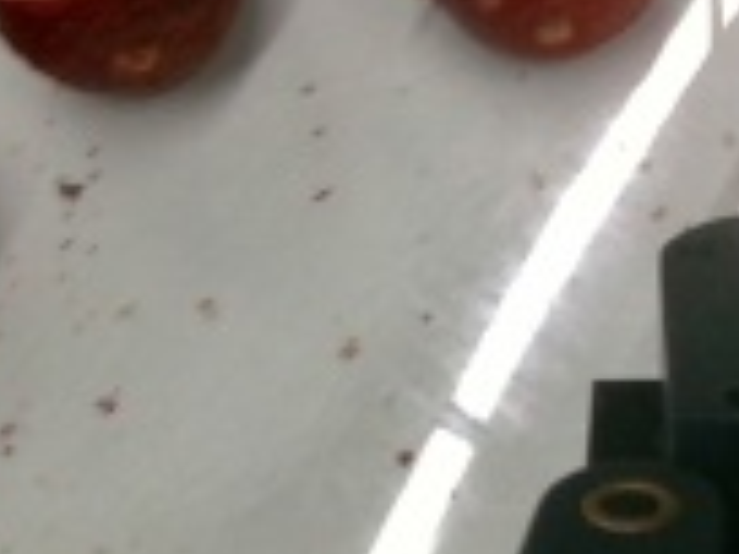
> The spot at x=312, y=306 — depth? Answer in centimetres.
14.5 centimetres
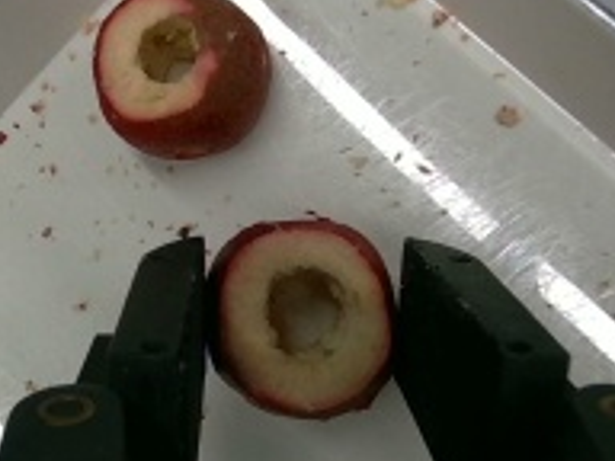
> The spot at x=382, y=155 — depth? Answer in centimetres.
12.0 centimetres
